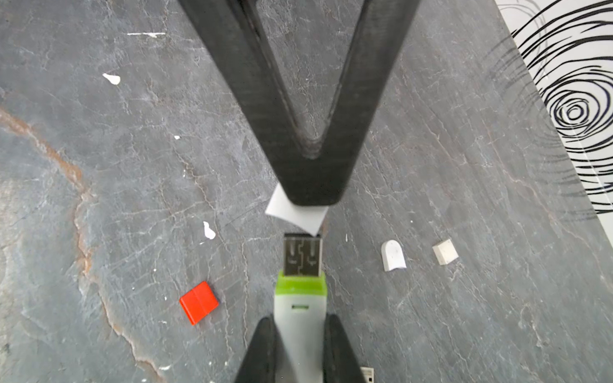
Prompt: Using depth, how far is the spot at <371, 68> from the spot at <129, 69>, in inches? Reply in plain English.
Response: The distance from the spot at <371, 68> to the spot at <129, 69> is 7.7 inches.

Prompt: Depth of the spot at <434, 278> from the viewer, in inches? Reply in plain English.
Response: The spot at <434, 278> lies at roughly 9.9 inches from the camera.

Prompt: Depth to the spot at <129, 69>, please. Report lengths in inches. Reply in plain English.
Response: The estimated depth of the spot at <129, 69> from the camera is 7.4 inches.

